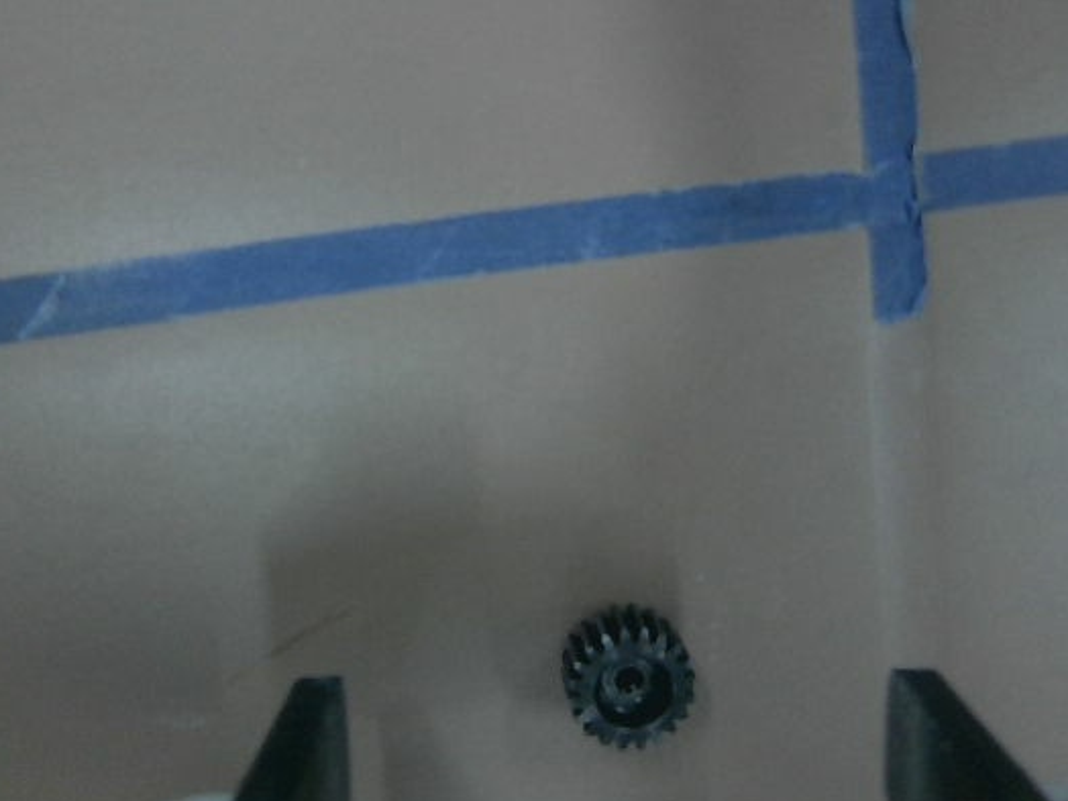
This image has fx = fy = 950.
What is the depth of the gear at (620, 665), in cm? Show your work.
Real size ≈ 2.3 cm
Endpoints: (595, 618), (659, 736)
Size in the image = √((659 - 595)² + (736 - 618)²) = 134 px
Depth = focal length · real size / size in the image = 950 · 2.3 / 134 = 16.3 cm
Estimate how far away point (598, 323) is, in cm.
15.9
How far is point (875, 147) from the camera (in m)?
0.16
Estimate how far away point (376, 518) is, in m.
0.16
